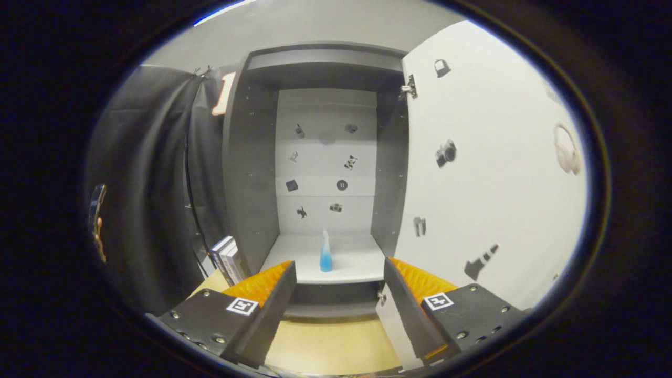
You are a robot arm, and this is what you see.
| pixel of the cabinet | <247, 173> |
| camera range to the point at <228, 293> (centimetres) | 7.4 |
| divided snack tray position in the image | no divided snack tray in this image |
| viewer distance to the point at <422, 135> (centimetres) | 25.1 |
